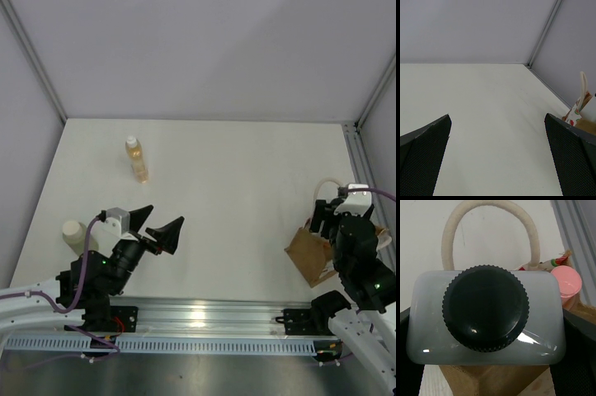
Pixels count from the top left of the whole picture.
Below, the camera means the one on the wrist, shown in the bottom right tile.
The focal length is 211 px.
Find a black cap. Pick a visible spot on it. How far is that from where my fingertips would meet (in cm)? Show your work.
Where the fingertips would meet: pixel (488, 298), depth: about 14.9 cm
Black cap: pixel (485, 305), depth: about 8.6 cm
Ahead = object depth - fingertip depth = 8.6 - 14.9 = -6.3 cm
Right of the fingertips: about -0.1 cm
Down from the fingertips: about -0.4 cm
Distance = sqrt(ahead^2 + right^2 + down^2) = sqrt((-6.3)^2 + (-0.1)^2 + (-0.4)^2) = 6.3 cm
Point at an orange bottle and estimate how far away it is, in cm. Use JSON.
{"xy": [565, 280], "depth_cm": 18.5}
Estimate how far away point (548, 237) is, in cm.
45.9
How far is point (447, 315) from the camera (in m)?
0.085
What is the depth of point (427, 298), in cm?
10.1
